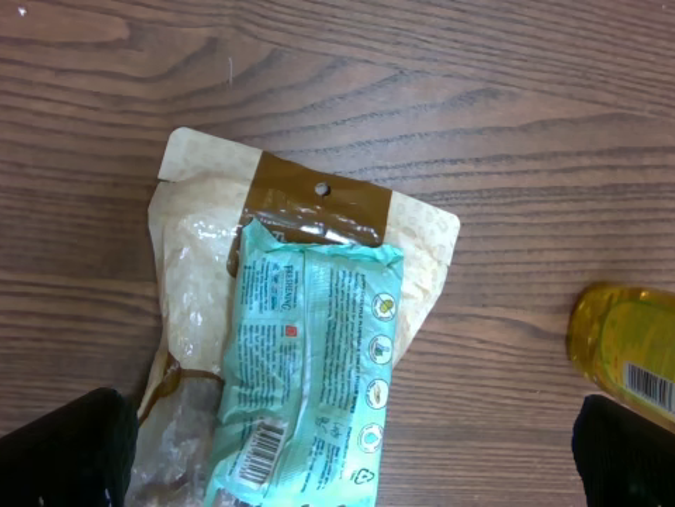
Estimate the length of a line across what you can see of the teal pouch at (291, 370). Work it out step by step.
True size ≈ 7.4 cm
Opposite edges: (224, 362), (390, 383)
Apparent size = sqrt((390 - 224)^2 + (383 - 362)^2) = 167 px
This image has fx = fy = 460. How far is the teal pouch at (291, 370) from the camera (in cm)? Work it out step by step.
Distance = focal length * true size / apparent size = 460 * 7.4 / 167 = 20.4 cm
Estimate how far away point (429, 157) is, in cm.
24.3
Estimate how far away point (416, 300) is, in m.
0.24
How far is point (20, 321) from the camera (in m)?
0.22
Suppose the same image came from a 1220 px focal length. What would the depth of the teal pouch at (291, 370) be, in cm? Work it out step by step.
Distance = focal length * true size / apparent size = 1220 * 7.4 / 167 = 54.1 cm
